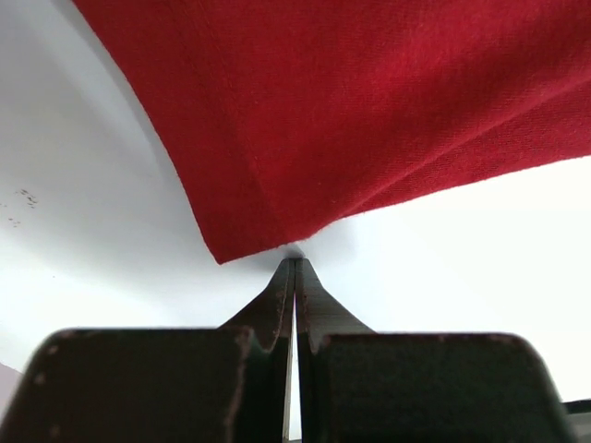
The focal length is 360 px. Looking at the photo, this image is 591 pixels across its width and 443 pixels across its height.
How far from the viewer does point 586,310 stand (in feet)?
0.65

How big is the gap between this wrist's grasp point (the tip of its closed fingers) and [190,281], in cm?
4.8

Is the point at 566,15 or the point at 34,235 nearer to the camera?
the point at 566,15

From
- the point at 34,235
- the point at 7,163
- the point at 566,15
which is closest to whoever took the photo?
the point at 566,15

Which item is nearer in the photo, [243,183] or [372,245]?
[243,183]

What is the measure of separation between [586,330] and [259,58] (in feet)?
0.82

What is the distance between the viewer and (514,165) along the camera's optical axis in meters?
0.11

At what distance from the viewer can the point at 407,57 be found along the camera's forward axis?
3.58 inches

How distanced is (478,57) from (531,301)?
0.15 metres

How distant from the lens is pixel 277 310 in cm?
8.8

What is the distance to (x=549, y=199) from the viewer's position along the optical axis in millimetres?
135

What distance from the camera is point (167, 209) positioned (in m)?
0.13

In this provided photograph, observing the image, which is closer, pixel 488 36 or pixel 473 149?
pixel 488 36

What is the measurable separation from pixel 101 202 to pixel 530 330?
235 millimetres

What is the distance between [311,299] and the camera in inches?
3.77

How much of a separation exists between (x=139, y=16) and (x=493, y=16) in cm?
8.4

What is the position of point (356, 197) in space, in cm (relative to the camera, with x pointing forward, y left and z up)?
(11.4, -1.9, 0.7)

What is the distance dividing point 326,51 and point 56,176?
0.09m

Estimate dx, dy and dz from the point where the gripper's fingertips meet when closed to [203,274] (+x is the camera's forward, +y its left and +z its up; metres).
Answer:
(0.005, 0.039, -0.006)

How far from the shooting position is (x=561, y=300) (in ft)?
0.62

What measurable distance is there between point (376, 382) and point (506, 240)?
0.15 meters

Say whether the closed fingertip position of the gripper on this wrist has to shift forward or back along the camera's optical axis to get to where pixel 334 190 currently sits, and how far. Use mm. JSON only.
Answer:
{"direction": "back", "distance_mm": 36}

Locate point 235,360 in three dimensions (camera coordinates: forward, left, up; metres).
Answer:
(0.032, 0.006, -0.013)

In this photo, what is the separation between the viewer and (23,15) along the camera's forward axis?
0.08 metres

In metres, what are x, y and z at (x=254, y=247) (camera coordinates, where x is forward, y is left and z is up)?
(0.128, 0.015, -0.010)

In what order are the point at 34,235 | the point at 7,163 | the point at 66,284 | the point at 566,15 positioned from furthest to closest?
the point at 66,284
the point at 34,235
the point at 7,163
the point at 566,15

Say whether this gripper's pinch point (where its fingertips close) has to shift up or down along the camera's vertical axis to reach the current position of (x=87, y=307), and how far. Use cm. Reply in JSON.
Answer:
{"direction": "down", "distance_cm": 2.5}
